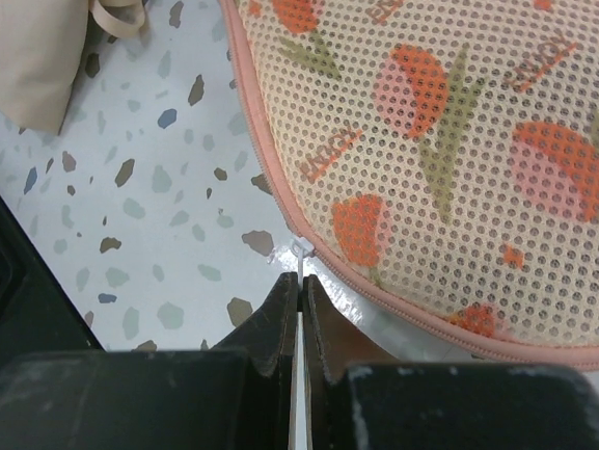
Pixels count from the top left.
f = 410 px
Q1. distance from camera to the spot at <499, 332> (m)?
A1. 0.112 m.

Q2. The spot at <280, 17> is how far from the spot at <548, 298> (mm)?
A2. 125 mm.

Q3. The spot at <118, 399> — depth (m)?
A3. 0.032 m.

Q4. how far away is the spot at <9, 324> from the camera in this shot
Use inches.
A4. 11.2 in.

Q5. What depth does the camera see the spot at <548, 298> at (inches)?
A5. 4.3 in.

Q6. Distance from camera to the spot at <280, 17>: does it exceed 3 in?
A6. Yes.

